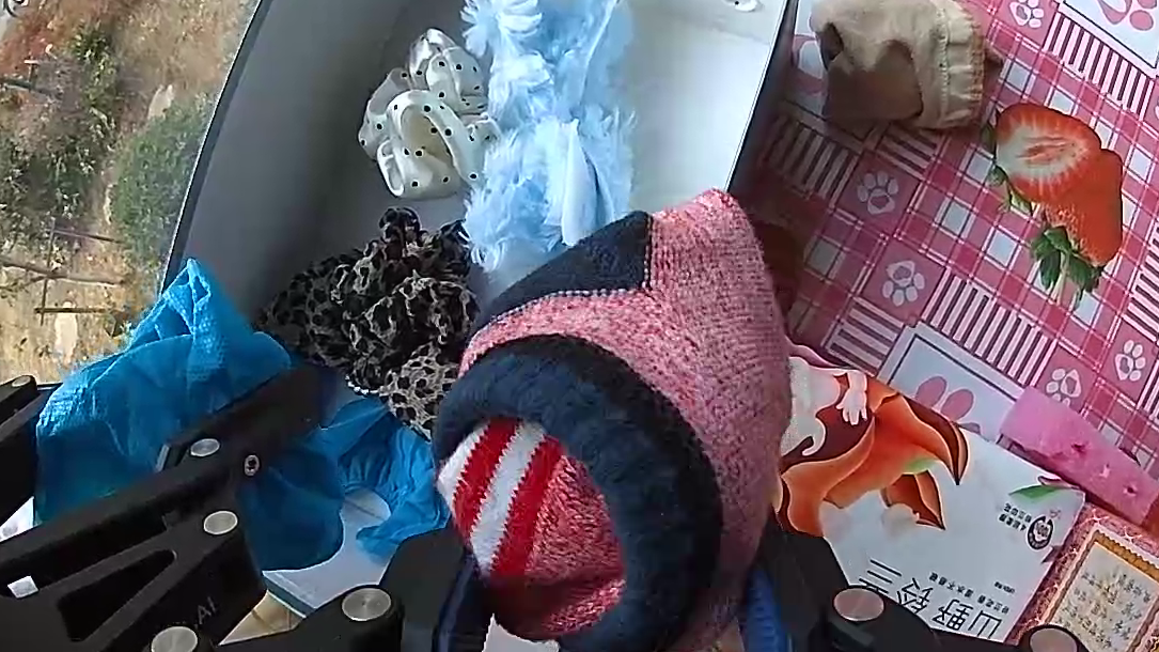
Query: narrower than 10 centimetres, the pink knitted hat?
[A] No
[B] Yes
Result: B
